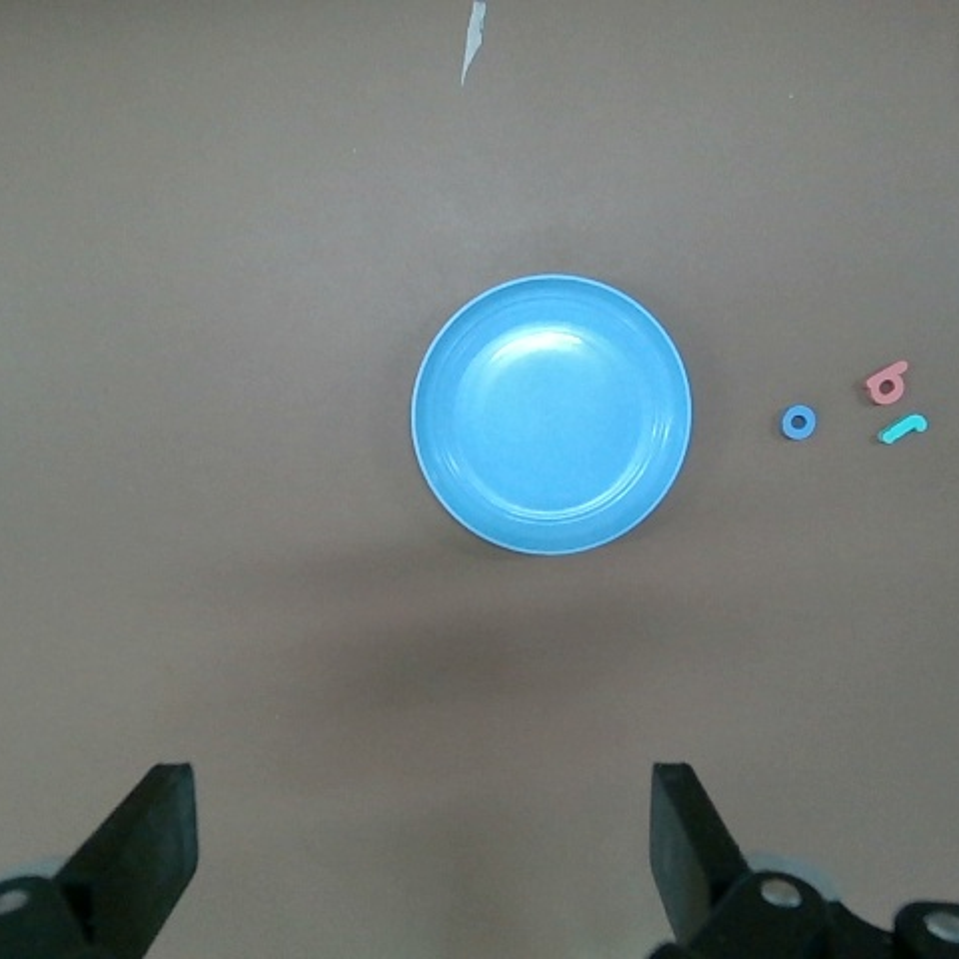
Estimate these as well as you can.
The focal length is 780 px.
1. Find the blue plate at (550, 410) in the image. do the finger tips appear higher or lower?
The finger tips are lower in the image.
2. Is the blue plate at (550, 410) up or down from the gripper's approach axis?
In the gripper frame, pointing straight at the blue plate at (550, 410) requires the gripper to move up.
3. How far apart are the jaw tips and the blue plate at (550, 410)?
Measured from the fingertips, the blue plate at (550, 410) is 42.3 cm away.
